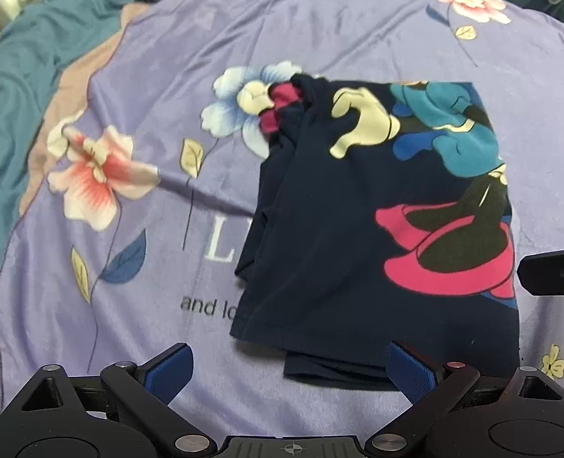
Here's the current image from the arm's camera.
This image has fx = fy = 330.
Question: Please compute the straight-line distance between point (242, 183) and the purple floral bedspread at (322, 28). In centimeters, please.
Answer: 25.1

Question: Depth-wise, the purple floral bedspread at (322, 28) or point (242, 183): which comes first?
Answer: point (242, 183)

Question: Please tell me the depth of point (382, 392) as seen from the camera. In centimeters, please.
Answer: 20.0

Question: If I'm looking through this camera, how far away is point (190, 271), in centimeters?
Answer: 25.8

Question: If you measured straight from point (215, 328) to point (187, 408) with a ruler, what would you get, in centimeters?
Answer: 6.5

